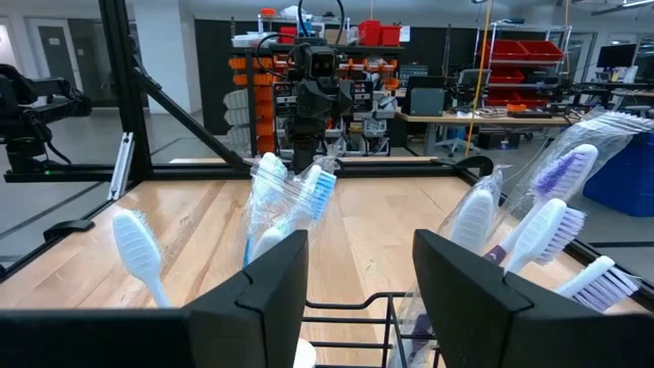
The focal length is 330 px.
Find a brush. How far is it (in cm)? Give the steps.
Position in the image: (555, 225)
Opposite edges: (526, 226), (557, 255)
Apparent size = √((557 − 526)² + (255 − 226)²) = 42 px
Real size ≈ 1.8 cm
Depth = focal length × real size ÷ apparent size = 330 × 1.8 ÷ 42 = 14.1 cm
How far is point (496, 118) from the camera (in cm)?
235.6
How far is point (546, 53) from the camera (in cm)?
465.8
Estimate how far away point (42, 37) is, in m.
4.862
